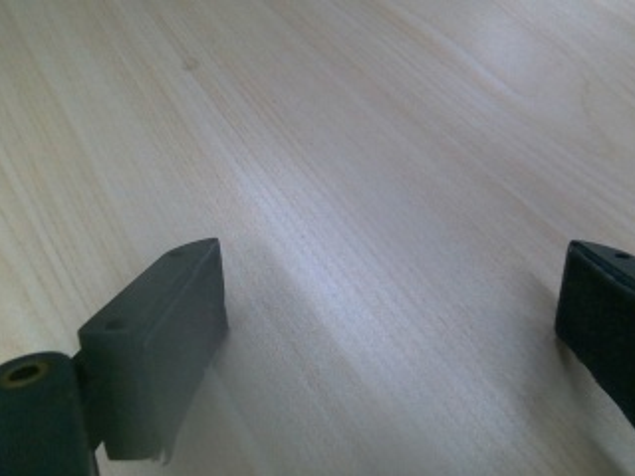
the point at [455, 443] camera distance (inches) ... 3.7
the point at [24, 246] z distance from camera (inches) ... 4.9
distance from camera to the point at [514, 137] (inches) ... 5.1
the point at [395, 189] distance from lens (inches) ... 4.9
the point at [320, 169] distance from lens (inches) ... 5.1
the point at [126, 240] depth value (inches) ... 4.8
